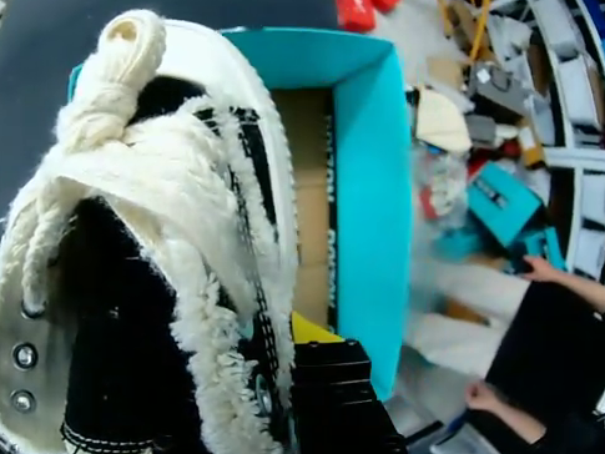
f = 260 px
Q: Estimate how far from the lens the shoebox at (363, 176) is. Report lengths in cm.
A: 28.0 cm
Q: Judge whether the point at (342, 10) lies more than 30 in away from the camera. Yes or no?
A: yes
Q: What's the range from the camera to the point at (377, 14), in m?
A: 1.025 m
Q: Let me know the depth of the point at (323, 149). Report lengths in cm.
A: 34.5 cm
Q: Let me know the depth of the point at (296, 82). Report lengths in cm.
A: 29.2 cm
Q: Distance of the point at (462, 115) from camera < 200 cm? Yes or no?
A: yes
